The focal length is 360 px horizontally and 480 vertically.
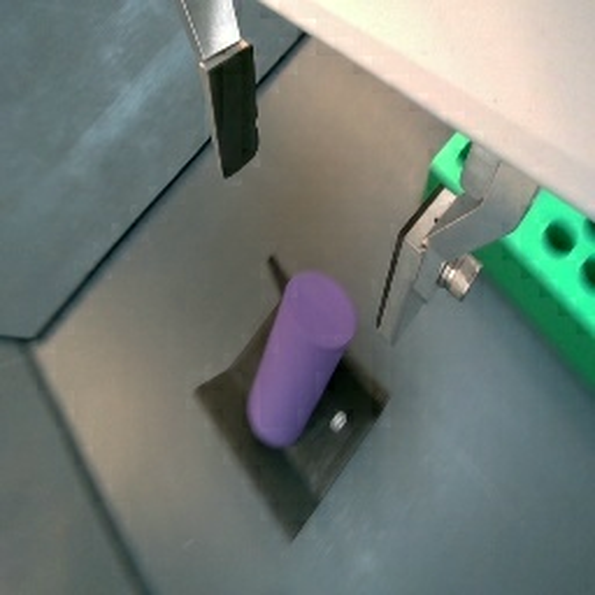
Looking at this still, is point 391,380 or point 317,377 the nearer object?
point 317,377

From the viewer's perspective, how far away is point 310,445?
1.014ft

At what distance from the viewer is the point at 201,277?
0.372 metres

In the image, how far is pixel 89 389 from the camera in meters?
0.360

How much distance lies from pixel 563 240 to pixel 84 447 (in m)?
0.446

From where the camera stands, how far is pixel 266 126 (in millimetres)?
408

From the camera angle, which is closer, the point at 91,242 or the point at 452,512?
the point at 452,512

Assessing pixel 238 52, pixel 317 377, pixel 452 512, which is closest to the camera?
pixel 238 52

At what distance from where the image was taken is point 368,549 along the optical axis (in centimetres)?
28.9

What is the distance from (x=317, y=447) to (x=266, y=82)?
1.024 feet

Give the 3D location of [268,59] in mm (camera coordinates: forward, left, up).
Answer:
(417, 26, 207)

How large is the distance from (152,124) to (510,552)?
0.438 metres

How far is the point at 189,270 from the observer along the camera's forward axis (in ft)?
1.235

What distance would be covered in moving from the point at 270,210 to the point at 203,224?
0.242 feet

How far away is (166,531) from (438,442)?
0.790 ft

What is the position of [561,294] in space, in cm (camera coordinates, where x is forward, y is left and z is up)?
(26.9, -20.2, 0.2)

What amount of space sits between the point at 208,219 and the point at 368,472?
247 millimetres

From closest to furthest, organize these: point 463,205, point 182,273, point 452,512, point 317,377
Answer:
1. point 463,205
2. point 317,377
3. point 452,512
4. point 182,273

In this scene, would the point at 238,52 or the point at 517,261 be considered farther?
the point at 517,261

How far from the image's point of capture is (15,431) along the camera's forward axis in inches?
13.00

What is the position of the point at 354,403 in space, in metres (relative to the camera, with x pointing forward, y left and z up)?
(0.312, -0.055, -0.068)

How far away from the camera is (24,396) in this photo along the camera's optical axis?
0.351 m

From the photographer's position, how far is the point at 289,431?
276 millimetres
